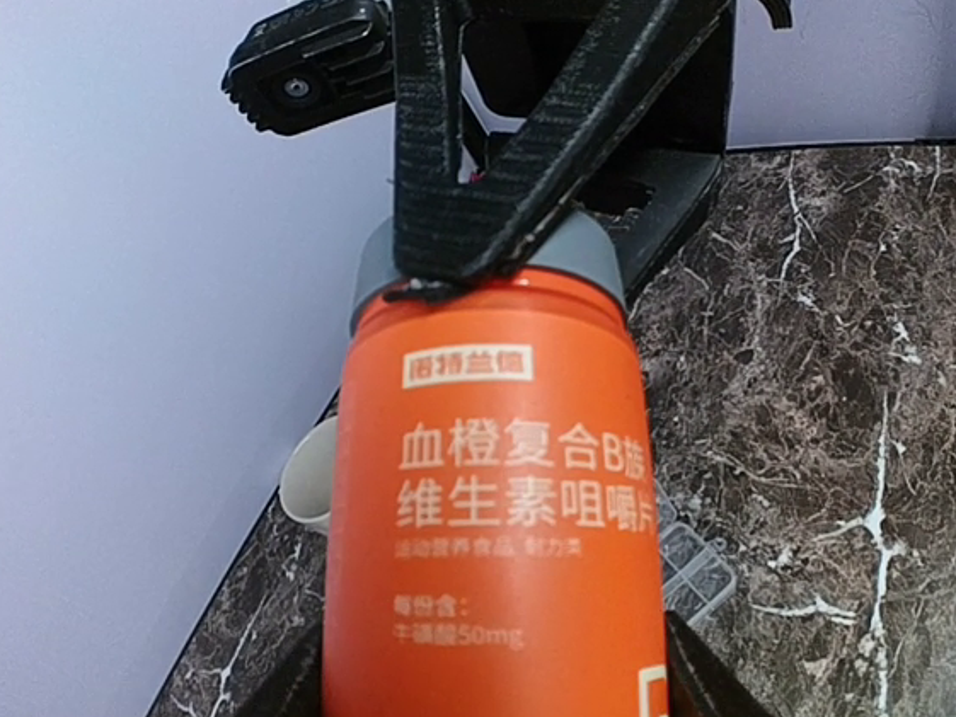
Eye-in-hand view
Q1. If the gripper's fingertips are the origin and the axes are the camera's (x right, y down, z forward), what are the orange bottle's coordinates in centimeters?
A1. (-0.1, -2.5, -2.5)

